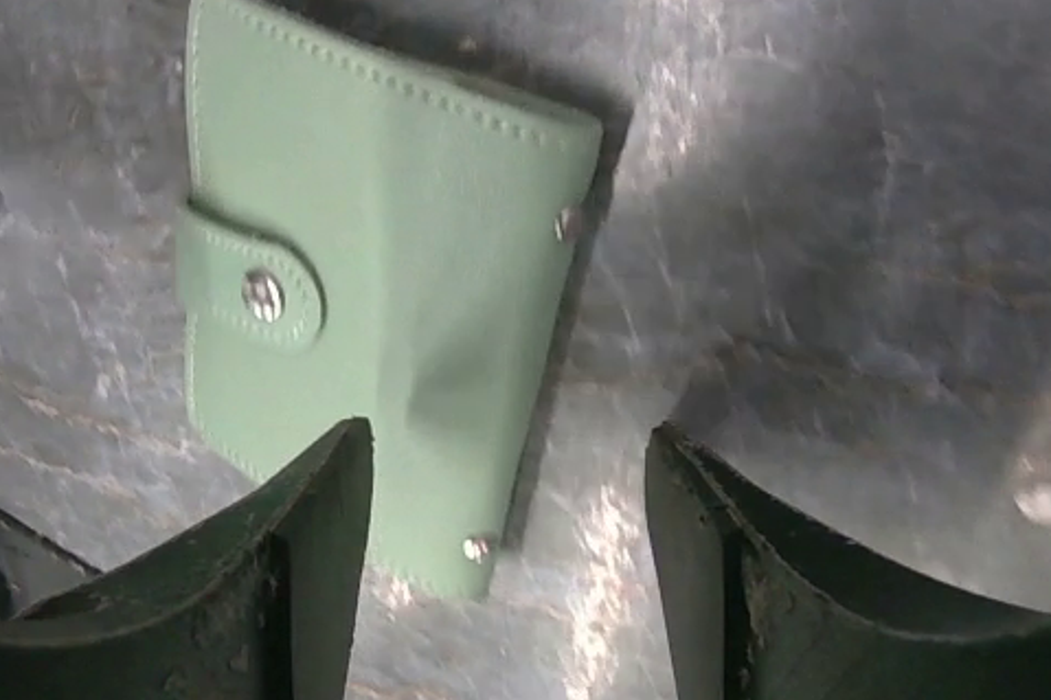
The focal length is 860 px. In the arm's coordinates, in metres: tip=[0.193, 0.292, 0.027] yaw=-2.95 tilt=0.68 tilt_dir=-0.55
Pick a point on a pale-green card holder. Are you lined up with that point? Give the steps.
Pale-green card holder: pixel (374, 235)
Going straight down, the gripper lands at: (522, 425)
Error right in the image ~ -0.025 m
Error up in the image ~ 0.032 m
Image right, in the arm's axes = (cos(yaw), sin(yaw)) = (cos(-2.95), sin(-2.95)) = (-0.982, -0.190)
Image up, in the arm's axes = (-sin(yaw), cos(yaw)) = (0.190, -0.982)
Move = error right * image right + error up * image up = -0.025 * (-0.982, -0.190) + 0.032 * (0.190, -0.982) = (0.031, -0.027) m
Target = tip + move = (0.193, 0.292) + (0.031, -0.027) = (0.224, 0.265) m
Distance to move = sqrt(0.031**2 + (-0.027)**2) = 0.041 m
Lined up (within 0.02 m)? 0.041 >= 0.02, so no
